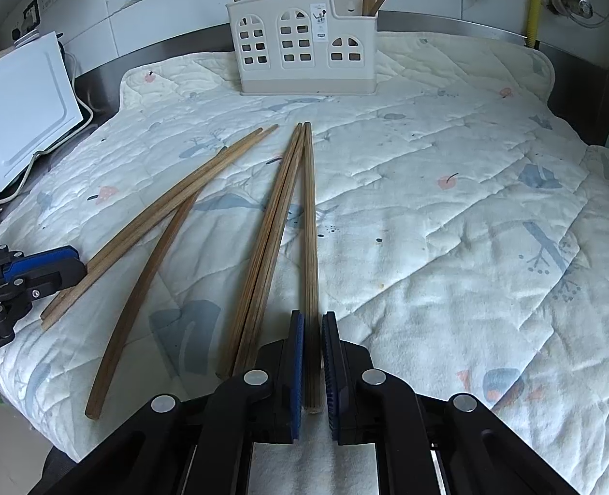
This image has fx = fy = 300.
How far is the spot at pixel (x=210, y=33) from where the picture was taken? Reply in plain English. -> It's 394 mm away.
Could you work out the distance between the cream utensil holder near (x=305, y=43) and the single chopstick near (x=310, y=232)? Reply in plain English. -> approx 282 mm
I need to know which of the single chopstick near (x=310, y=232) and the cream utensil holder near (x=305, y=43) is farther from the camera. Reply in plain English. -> The cream utensil holder is more distant.
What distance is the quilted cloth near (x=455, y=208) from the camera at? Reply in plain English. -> Approximately 172 mm.
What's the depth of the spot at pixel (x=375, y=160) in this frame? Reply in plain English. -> Somewhere near 220 mm.
